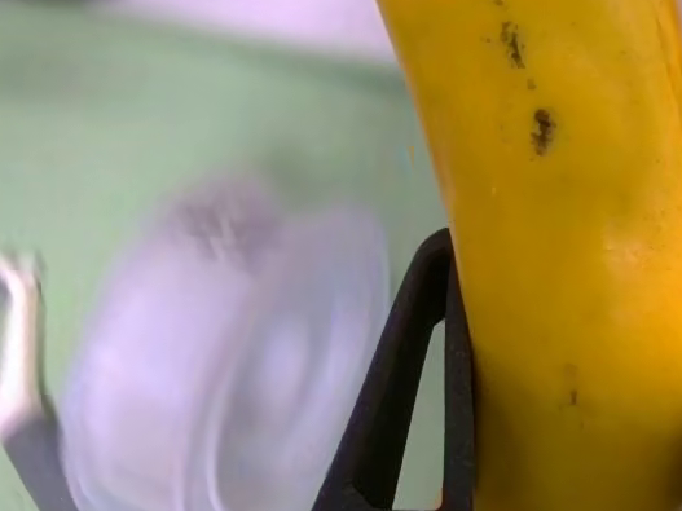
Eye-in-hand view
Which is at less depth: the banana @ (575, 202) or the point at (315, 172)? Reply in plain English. The banana @ (575, 202), it seems.
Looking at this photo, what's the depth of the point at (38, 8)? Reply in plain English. 0.37m.
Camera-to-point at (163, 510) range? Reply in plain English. Roughly 0.22m from the viewpoint.
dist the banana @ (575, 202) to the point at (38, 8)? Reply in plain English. 0.33m or so.
